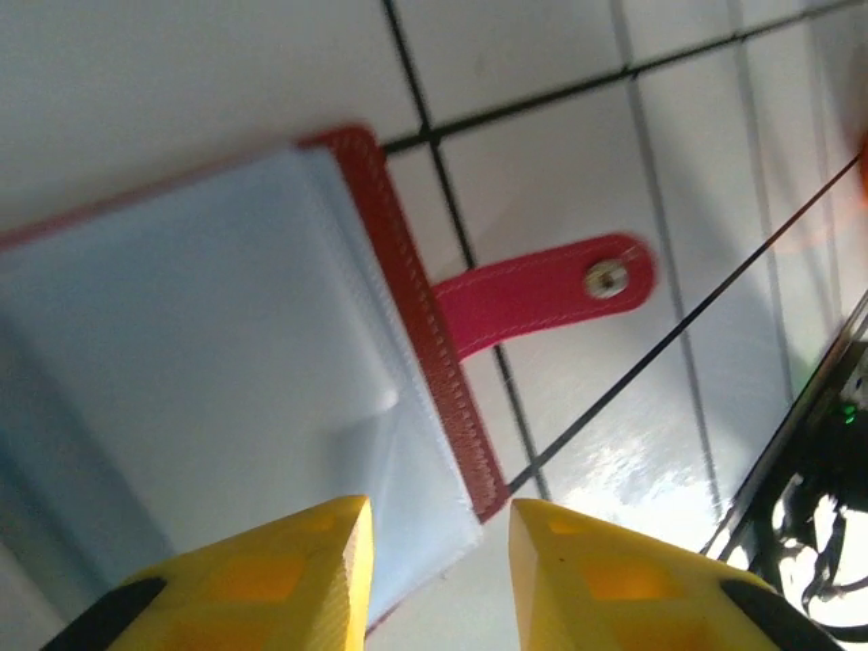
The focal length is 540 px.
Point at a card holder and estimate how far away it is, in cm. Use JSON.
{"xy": [408, 300], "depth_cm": 12.0}
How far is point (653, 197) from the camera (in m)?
0.200
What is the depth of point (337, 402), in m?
0.107
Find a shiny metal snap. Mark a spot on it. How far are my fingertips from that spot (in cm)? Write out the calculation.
Where the fingertips would meet: at (439, 523), depth ≈ 9.4 cm
Shiny metal snap: at (606, 281), depth ≈ 13.5 cm
Forward = object depth - fingertip depth = 13.5 - 9.4 = 4.1 cm
Right of the fingertips ≈ 4.3 cm
Down from the fingertips ≈ -4.6 cm
Distance = sqrt(forward^2 + right^2 + down^2) = sqrt(4.1^2 + 4.3^2 + (-4.6)^2) = 7.5 cm
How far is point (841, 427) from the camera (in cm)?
30.7
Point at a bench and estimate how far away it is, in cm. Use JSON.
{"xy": [543, 122], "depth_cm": 16.0}
